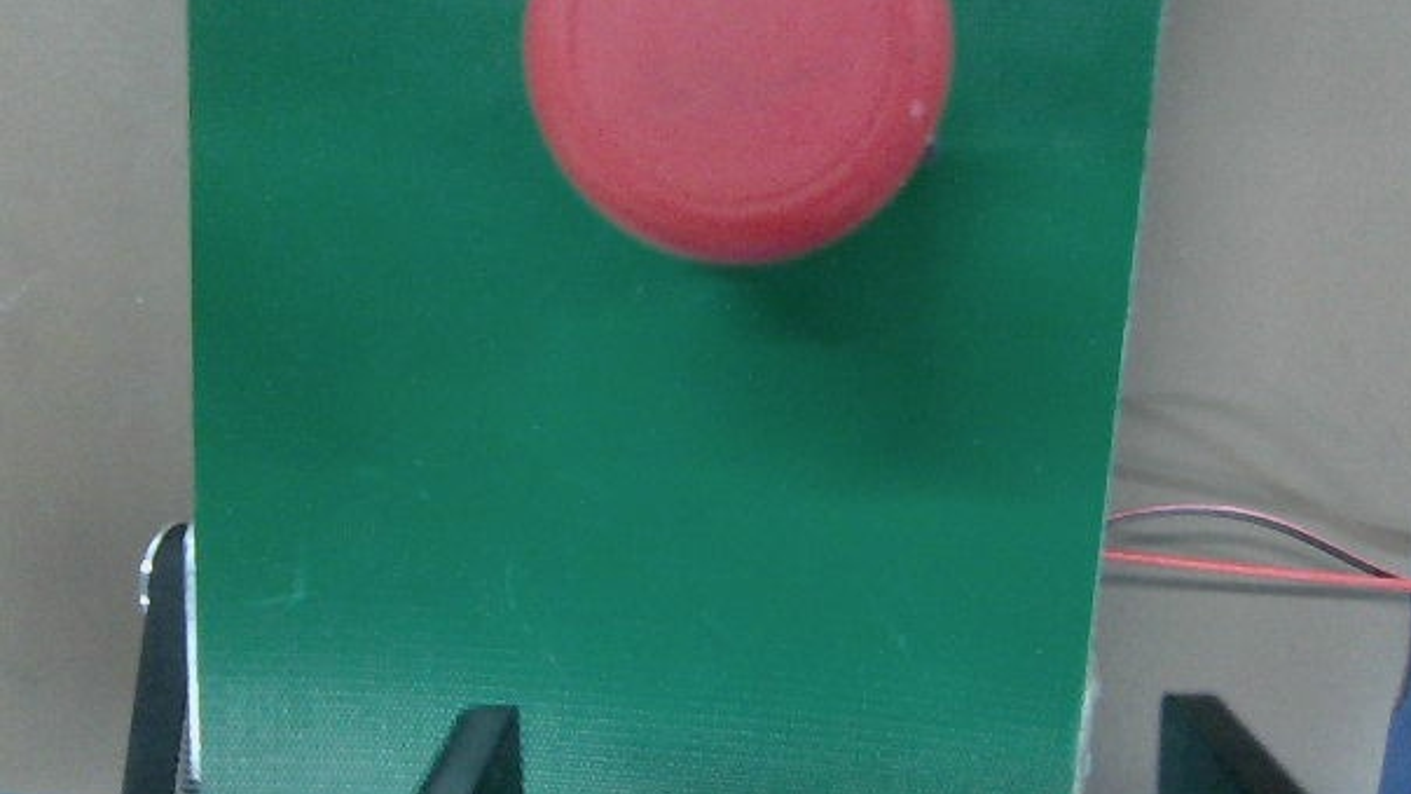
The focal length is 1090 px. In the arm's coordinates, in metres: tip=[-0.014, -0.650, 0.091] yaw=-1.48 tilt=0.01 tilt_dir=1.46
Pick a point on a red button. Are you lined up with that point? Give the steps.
Red button: at (740, 12)
Where the gripper would land: (827, 673)
Error right in the picture ≈ -0.011 m
Error up in the picture ≈ 0.098 m
Picture right, in the arm's axes = (cos(yaw), sin(yaw)) = (cos(-1.48), sin(-1.48)) = (0.091, -0.996)
Picture up, in the arm's axes = (-sin(yaw), cos(yaw)) = (0.996, 0.091)
Move = error right × picture right + error up × picture up = -0.011 × (0.091, -0.996) + 0.098 × (0.996, 0.091) = (0.097, 0.020) m
Goal = tip + move = (-0.014, -0.650) + (0.097, 0.020) = (0.083, -0.630) m
Length of the move = √(0.097² + 0.020²) = 0.099 m
Lined up (within 0.02 m)? 0.099 ≥ 0.02, so no
